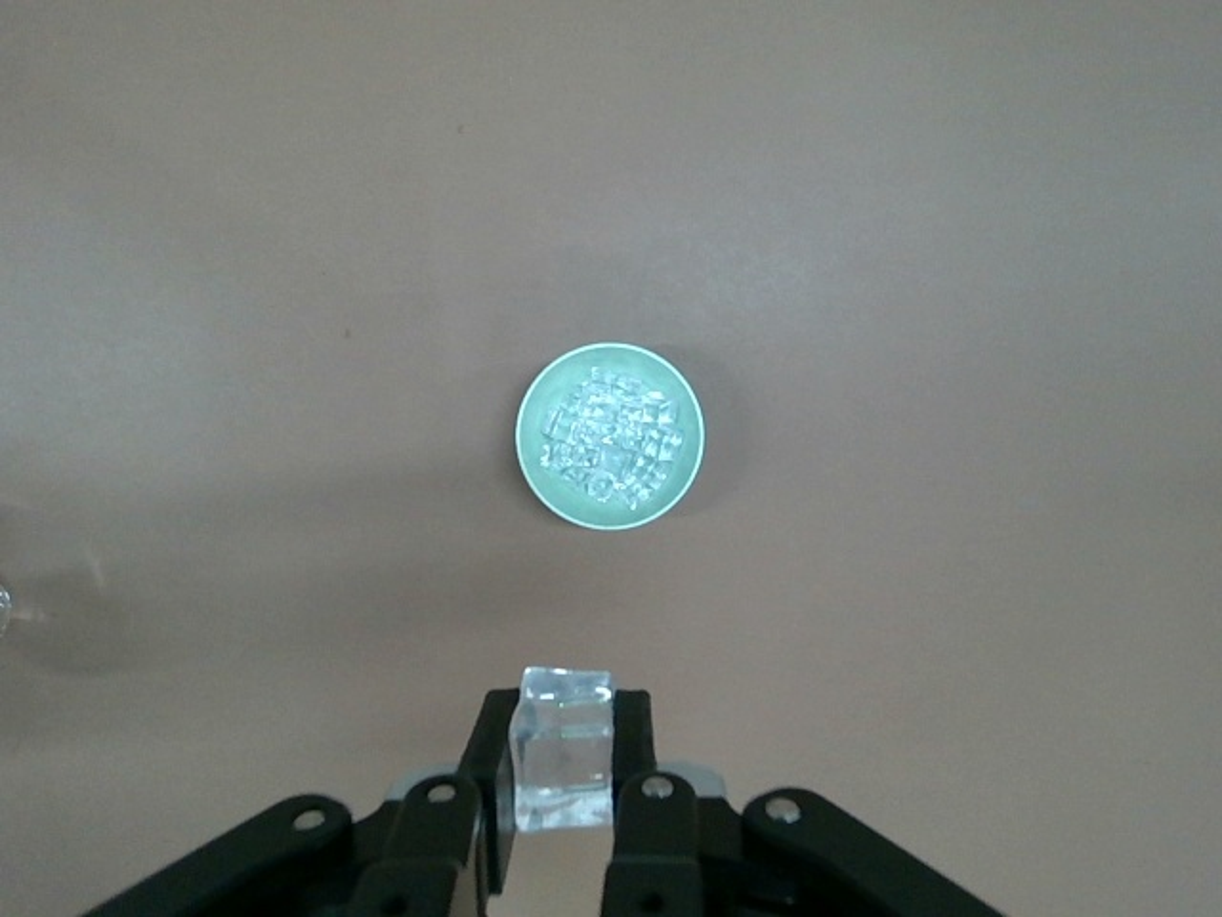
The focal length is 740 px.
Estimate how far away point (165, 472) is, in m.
0.582
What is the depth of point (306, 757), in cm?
61.7
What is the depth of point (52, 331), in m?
0.566
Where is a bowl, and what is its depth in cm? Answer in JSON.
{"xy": [625, 363], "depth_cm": 54.7}
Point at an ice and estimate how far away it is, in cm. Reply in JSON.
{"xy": [562, 730], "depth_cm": 13.7}
